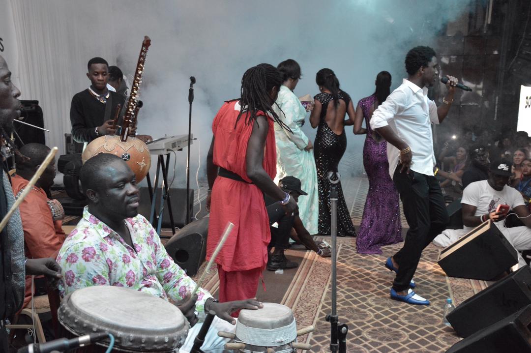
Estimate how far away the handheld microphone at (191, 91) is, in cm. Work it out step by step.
Opposite edges: (193, 76), (190, 103)
True size across the view ~ 27.2 cm
Size in pixels = sqrt((193 - 190)**2 + (103 - 76)**2) = 27 px
Focal length ~ 560 px
Depth = focal length * true size / size in pixels = 560 * 27.2 / 27 = 564.1 cm
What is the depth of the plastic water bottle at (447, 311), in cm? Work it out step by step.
Opposite edges: (451, 299), (445, 325)
True size across the view ~ 19.5 cm
Size in pixels = sqrt((451 - 445)**2 + (325 - 299)**2) = 27 px
Depth = focal length * true size / size in pixels = 560 * 19.5 / 27 = 404.4 cm
